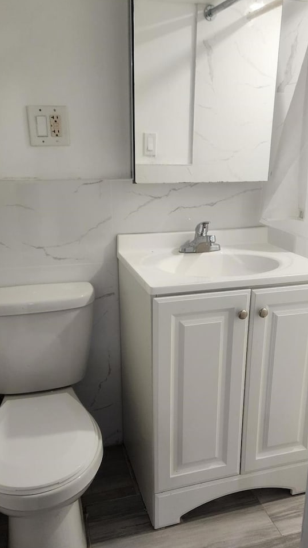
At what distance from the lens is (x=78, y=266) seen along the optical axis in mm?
1734

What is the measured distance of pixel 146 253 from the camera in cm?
172

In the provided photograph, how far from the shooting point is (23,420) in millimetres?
1453

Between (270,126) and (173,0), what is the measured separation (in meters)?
0.56

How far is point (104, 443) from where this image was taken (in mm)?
1973

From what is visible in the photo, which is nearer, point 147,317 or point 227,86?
point 147,317

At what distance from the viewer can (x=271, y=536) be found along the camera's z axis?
1530 millimetres

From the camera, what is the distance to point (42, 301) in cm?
154

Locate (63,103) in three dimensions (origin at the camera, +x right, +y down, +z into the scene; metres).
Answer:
(-0.31, -0.58, 1.59)

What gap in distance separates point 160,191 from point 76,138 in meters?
0.36

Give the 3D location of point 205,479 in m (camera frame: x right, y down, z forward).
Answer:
(0.18, 0.71, 1.56)

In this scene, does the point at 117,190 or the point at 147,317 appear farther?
the point at 117,190

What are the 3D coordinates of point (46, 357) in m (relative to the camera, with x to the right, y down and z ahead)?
(-0.37, 0.29, 1.59)

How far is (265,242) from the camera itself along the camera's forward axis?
1.91 meters

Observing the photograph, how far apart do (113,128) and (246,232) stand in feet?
2.19

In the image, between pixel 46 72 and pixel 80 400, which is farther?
pixel 80 400

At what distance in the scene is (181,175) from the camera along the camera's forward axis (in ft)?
5.60

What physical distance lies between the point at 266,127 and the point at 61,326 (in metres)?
1.07

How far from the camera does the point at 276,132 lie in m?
1.75

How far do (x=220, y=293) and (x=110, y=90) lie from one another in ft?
2.70

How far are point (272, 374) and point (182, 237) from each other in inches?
24.6
